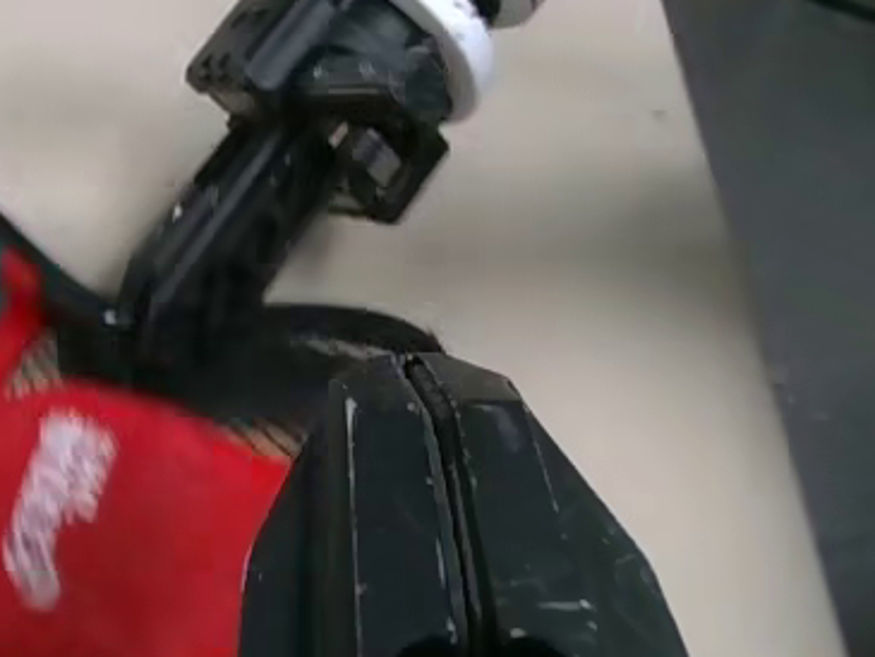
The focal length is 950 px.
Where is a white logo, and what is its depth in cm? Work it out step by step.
Location: (58, 492)
Endpoints: (25, 603), (83, 420)
Size in pixels = sqrt((83 - 25)**2 + (603 - 420)**2) = 192 px
Real size ~ 4.0 cm
Distance = focal length * real size / size in pixels = 950 * 4.0 / 192 = 19.8 cm
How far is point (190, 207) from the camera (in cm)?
22.7
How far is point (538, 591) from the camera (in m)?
0.062
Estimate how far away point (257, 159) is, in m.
0.224
